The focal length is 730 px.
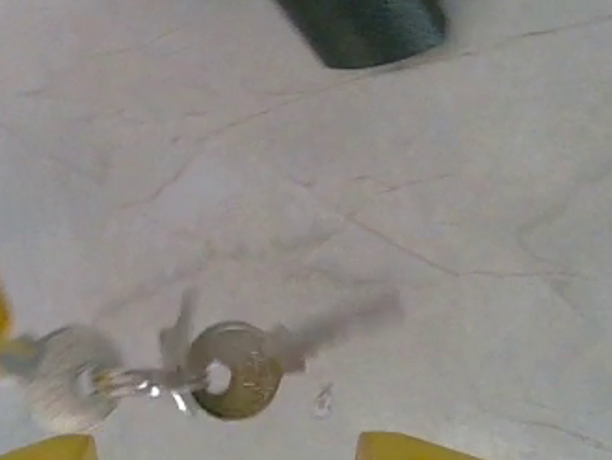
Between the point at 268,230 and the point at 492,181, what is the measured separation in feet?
0.211

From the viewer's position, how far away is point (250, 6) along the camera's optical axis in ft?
0.653

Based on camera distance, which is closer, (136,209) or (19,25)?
(136,209)

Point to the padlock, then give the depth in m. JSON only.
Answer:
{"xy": [359, 6], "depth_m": 0.157}

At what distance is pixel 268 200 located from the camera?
20.5cm

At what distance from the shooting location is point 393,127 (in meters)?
0.182

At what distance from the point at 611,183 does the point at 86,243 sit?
0.549 ft

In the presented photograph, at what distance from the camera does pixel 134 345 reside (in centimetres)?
24.3

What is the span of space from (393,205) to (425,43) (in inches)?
1.60

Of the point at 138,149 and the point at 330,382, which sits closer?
the point at 330,382

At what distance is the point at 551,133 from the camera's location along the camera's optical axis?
0.162 m

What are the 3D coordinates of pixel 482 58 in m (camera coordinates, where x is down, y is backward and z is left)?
(-0.038, -0.168, -0.039)

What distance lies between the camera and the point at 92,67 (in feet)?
0.778

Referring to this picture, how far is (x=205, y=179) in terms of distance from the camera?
0.217 meters

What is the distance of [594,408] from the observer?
16.6 cm

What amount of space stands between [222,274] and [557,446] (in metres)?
0.099

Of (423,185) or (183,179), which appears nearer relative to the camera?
(423,185)

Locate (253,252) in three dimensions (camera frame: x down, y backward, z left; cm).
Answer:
(0.6, -21.1, 1.5)
